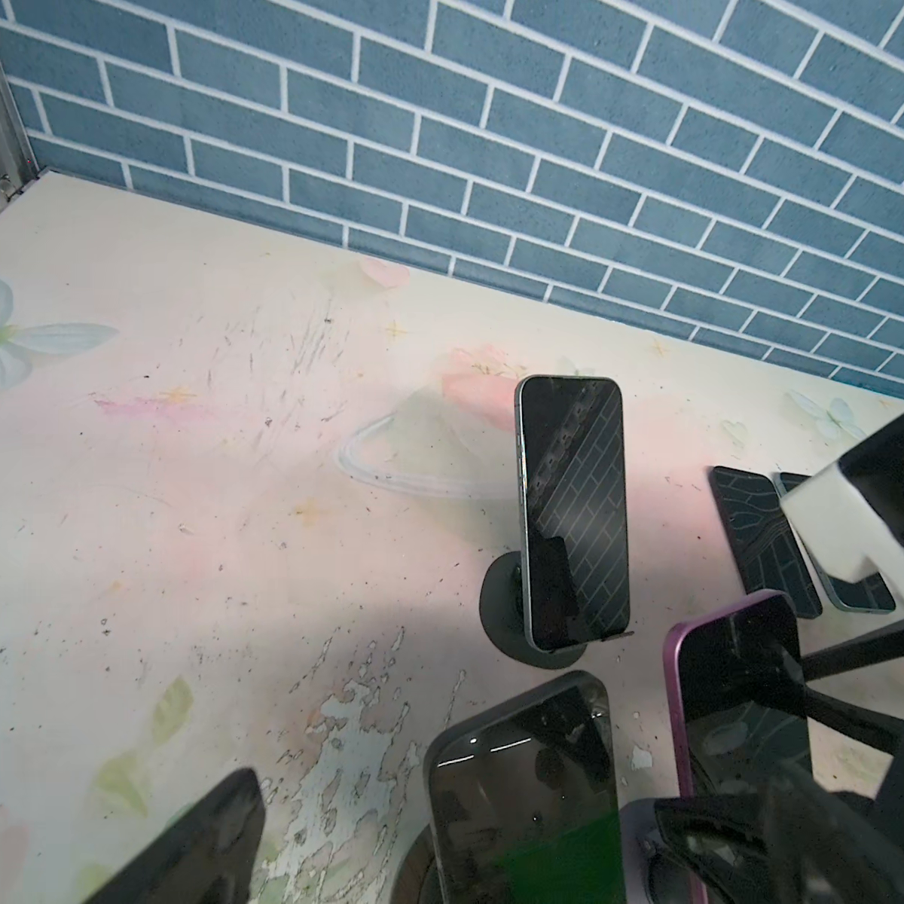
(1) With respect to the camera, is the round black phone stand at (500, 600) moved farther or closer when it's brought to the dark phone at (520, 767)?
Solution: closer
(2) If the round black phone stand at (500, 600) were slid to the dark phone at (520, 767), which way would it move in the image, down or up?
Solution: down
